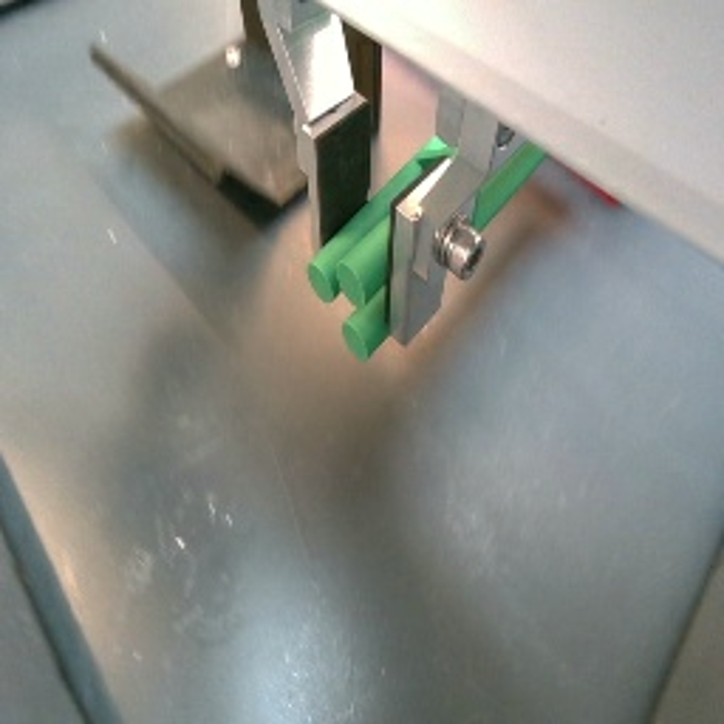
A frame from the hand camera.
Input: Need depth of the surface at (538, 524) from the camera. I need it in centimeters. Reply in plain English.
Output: Along the camera's viewing axis, the surface at (538, 524) is 15.3 centimeters out.
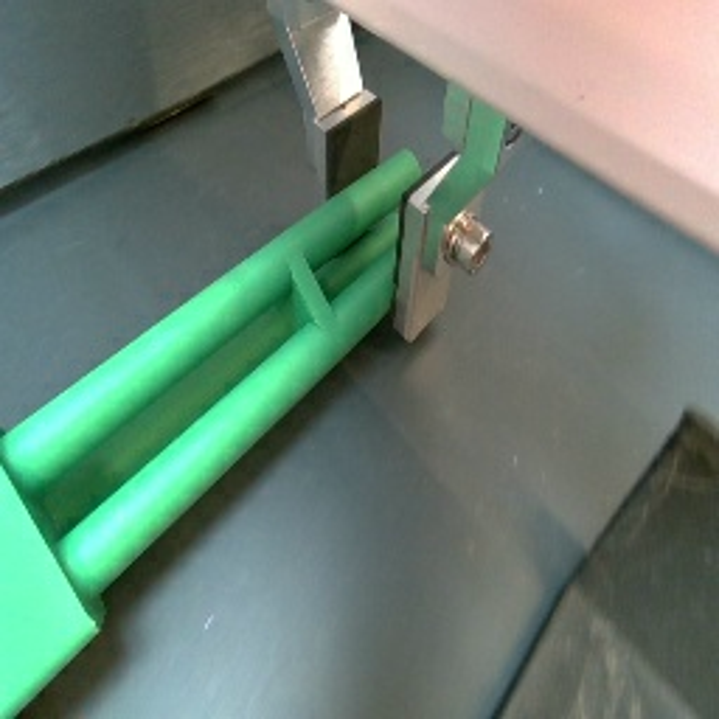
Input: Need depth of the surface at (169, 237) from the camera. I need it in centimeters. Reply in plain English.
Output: Along the camera's viewing axis, the surface at (169, 237) is 16.7 centimeters out.
